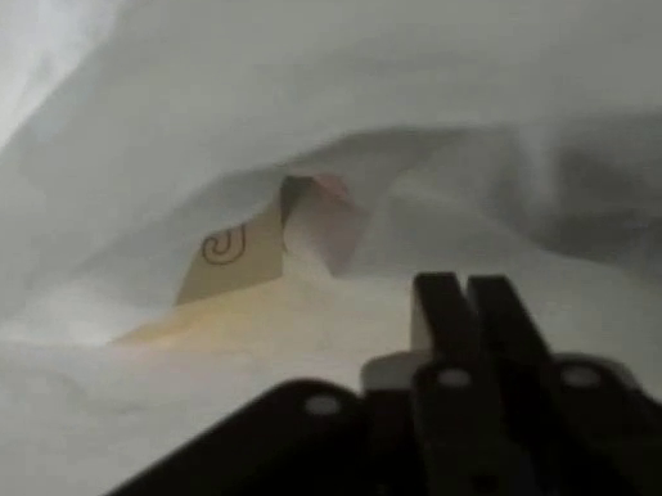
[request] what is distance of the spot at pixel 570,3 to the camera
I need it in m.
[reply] ~0.169 meters
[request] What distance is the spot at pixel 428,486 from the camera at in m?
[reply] ~0.097 meters
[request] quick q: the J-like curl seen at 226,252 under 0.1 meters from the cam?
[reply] no
